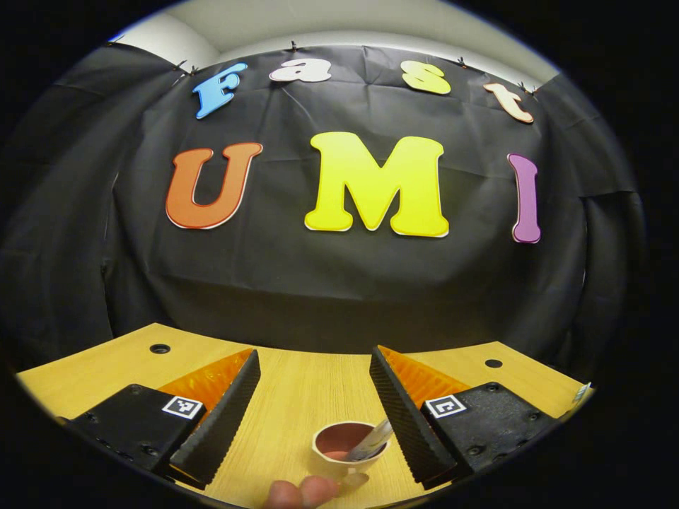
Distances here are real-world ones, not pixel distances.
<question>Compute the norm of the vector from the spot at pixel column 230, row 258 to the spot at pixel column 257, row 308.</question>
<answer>149 mm</answer>
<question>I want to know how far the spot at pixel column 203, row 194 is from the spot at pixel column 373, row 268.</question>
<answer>488 mm</answer>
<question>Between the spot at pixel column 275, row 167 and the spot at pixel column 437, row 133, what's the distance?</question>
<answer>464 mm</answer>
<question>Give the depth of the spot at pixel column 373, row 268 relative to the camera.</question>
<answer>495 mm</answer>
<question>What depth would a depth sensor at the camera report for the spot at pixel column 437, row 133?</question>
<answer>513 mm</answer>
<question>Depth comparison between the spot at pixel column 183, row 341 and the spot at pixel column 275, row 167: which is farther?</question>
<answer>the spot at pixel column 275, row 167</answer>
